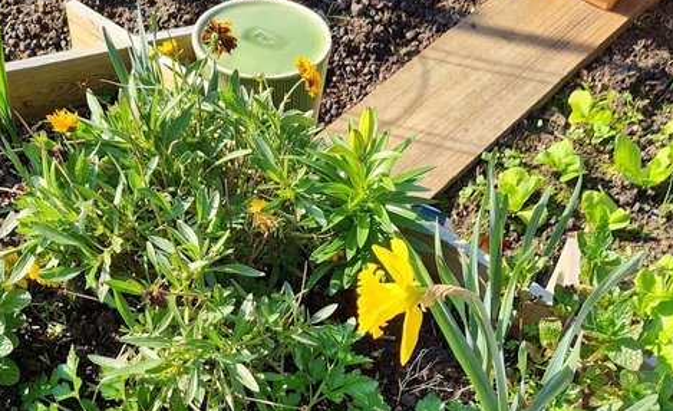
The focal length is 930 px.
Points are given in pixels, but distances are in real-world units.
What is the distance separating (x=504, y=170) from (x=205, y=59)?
1.01 metres

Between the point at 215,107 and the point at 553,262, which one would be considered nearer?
the point at 215,107

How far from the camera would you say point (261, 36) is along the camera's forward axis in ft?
7.08

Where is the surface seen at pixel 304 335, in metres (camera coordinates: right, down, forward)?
(-0.06, 0.23, 1.67)

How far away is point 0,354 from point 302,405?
22.0 inches

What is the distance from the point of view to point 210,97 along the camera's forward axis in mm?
1839

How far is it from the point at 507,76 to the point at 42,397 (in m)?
1.57

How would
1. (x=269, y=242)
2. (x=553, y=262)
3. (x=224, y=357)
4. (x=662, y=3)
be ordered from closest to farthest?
(x=224, y=357), (x=269, y=242), (x=553, y=262), (x=662, y=3)

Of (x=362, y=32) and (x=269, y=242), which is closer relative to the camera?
(x=269, y=242)

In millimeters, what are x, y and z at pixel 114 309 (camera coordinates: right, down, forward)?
(-461, 216, 1930)

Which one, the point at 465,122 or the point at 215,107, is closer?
the point at 215,107

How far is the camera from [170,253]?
170 centimetres

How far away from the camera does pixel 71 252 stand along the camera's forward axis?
5.74 feet

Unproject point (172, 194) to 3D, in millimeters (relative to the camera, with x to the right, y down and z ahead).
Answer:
(-333, -22, 1888)

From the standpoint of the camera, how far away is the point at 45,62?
7.18ft

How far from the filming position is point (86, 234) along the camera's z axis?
1678mm

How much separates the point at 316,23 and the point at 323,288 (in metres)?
0.65

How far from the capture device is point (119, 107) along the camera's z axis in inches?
69.6

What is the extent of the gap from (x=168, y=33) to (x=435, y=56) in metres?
0.92

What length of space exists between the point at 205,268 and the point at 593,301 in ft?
2.21

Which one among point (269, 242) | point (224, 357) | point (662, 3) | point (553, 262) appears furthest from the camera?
point (662, 3)

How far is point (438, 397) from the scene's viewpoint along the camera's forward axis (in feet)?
6.28

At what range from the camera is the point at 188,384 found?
1.61 m
